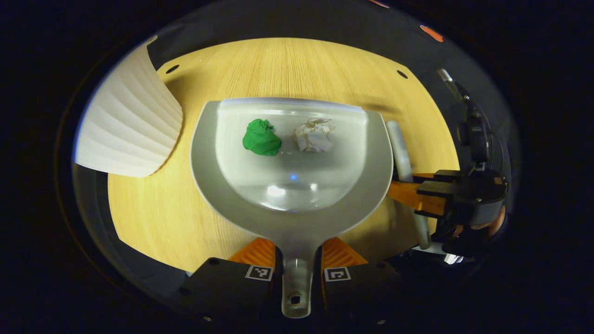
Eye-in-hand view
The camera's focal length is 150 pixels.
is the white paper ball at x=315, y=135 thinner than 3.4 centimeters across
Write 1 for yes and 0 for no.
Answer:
0
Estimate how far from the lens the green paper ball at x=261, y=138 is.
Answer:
15.7 centimeters
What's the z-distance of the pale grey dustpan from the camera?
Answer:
14.6 centimeters
